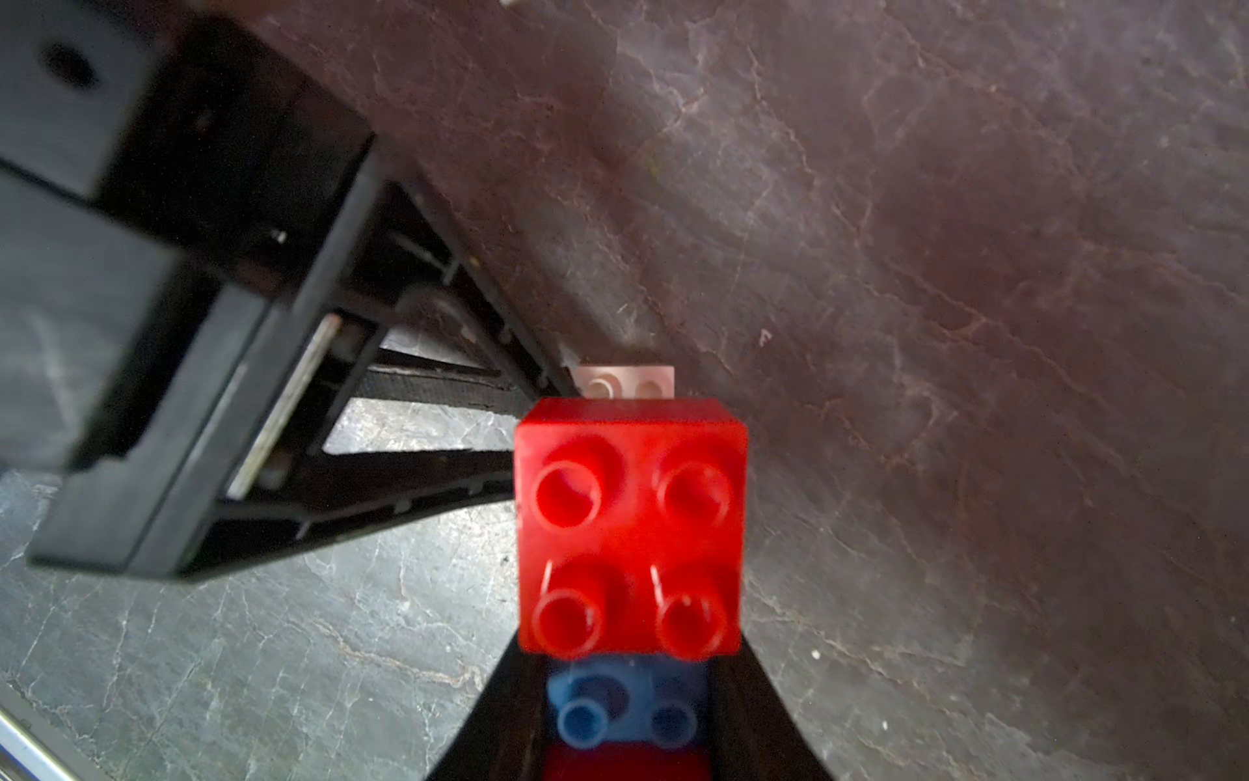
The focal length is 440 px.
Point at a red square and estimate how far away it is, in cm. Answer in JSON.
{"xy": [631, 473], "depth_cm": 6.0}
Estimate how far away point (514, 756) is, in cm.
6.1
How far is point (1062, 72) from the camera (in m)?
0.151
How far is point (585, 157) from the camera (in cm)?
15.2
